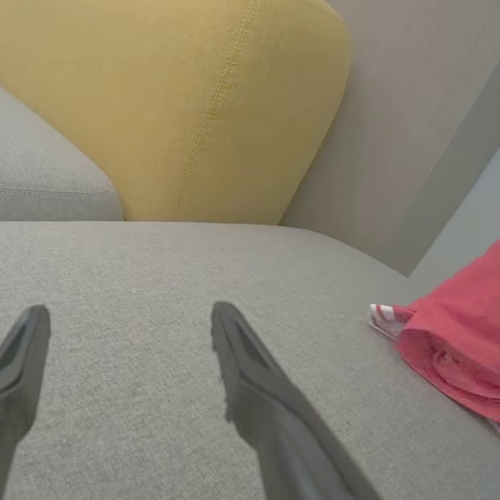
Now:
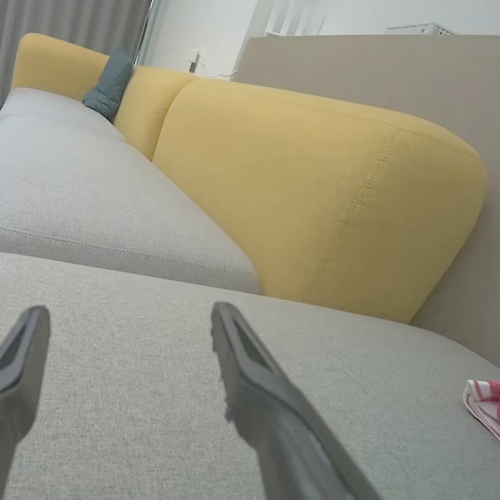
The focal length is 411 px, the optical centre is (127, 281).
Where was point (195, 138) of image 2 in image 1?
[19, 25]
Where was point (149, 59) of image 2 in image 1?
out of view
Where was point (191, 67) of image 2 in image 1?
out of view
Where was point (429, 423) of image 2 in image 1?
[358, 366]
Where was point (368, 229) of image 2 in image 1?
[237, 119]
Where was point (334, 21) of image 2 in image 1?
out of view
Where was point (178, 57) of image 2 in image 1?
out of view
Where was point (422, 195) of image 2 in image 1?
[290, 70]
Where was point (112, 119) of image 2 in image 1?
out of view
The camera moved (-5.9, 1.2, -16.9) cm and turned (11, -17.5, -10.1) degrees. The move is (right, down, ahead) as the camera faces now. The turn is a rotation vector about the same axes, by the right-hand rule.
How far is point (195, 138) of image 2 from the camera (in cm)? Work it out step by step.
Match in image 1: (19, 25)
Lens distortion: too large to triangulate
Depth ≈ 132.4 cm
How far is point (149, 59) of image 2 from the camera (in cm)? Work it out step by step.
Match in image 1: out of view, so can't triangulate
Depth ≈ 320.1 cm
